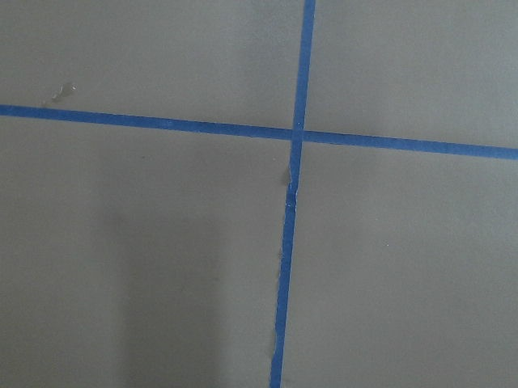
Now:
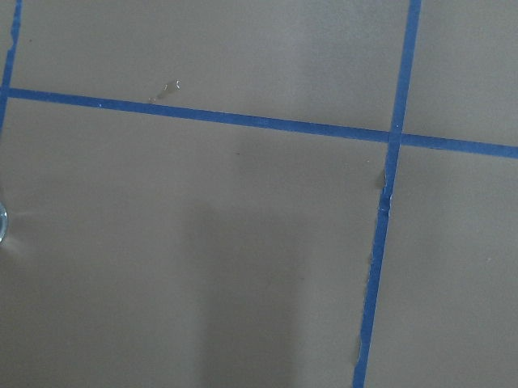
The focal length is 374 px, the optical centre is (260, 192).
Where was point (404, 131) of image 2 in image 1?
[305, 128]
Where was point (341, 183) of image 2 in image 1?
[248, 181]
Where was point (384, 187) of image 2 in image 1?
[289, 183]
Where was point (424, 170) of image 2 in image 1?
[326, 165]
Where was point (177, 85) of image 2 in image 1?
[73, 87]
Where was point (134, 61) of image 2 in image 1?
[24, 63]
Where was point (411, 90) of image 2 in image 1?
[310, 88]
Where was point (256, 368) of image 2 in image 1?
[175, 372]
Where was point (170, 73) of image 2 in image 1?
[64, 74]
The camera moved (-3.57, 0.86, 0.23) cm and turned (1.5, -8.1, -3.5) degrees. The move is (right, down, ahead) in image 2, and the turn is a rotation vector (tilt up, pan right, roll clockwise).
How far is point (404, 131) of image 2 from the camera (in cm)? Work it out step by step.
In image 1: (305, 128)
Lens distortion: small
With the camera's turn undone = (305, 128) rotated by (-1.5, 8.1, 3.5) degrees = (363, 141)
Parallax in x = 363 − 404 = -41 px
Pixels from centre = 363 − 260 = 103 px
Depth = (focal length × move right − pixels from centre × move ahead) ÷ parallax = (374 × (-3.57) − 103 × 0.23) ÷ (-41) = (-1335.18 − 23.69) ÷ (-41) = -1358.87 ÷ (-41) = 33.1 cm
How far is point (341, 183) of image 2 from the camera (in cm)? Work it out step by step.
In image 1: (248, 181)
Lens distortion: small
With the camera's turn undone = (248, 181) rotated by (-1.5, 8.1, 3.5) degrees = (301, 192)
Parallax in x = 301 − 341 = -40 px
Pixels from centre = 301 − 260 = 41 px
Depth = (focal length × move right − pixels from centre × move ahead) ÷ parallax = (374 × (-3.57) − 41 × 0.23) ÷ (-40) = (-1335.18 − 9.43) ÷ (-40) = -1344.61 ÷ (-40) = 33.6 cm
